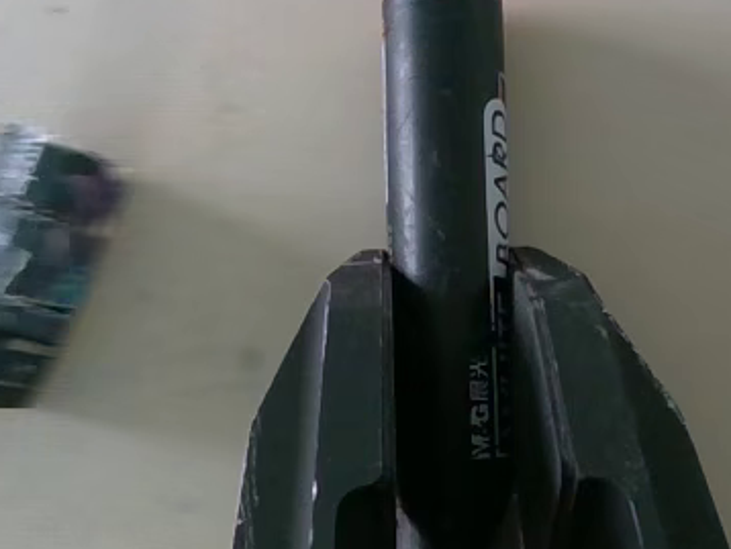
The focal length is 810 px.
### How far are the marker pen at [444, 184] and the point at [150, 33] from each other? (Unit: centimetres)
6.9

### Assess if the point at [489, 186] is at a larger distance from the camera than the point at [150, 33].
No

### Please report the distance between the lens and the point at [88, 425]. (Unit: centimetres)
13.5

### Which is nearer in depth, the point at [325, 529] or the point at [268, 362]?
point at [325, 529]

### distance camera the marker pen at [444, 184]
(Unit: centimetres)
11.4

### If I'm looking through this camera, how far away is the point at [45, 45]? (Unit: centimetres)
15.2

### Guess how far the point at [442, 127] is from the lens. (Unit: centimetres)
11.5

